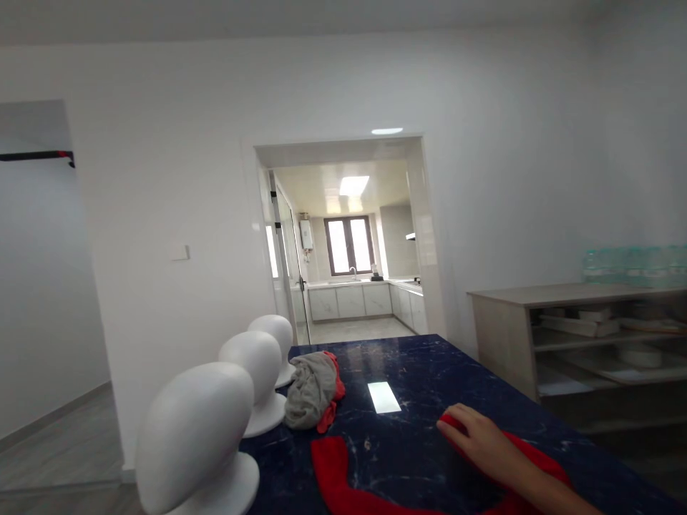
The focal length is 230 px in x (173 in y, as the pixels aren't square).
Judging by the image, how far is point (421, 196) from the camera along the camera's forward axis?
48.52 inches

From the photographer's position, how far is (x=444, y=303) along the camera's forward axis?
1.228 m

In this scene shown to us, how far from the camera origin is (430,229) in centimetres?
117.9

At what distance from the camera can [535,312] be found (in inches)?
48.48

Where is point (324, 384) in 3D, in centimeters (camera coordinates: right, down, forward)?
(-5.8, 50.6, 65.3)

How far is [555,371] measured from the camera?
1.084 metres

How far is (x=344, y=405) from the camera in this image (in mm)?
618

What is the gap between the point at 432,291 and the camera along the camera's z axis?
1.286m

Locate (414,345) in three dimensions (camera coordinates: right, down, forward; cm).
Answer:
(32.1, 53.0, 101.5)

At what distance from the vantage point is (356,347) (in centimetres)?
103.1

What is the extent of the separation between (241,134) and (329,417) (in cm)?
142.0

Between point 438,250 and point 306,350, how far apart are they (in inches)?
38.04

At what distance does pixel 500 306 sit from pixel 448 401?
1.941 feet

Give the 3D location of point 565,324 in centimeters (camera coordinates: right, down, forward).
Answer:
(101.3, 40.7, 104.6)

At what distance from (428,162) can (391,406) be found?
3829 millimetres

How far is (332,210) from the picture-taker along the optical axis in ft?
14.463
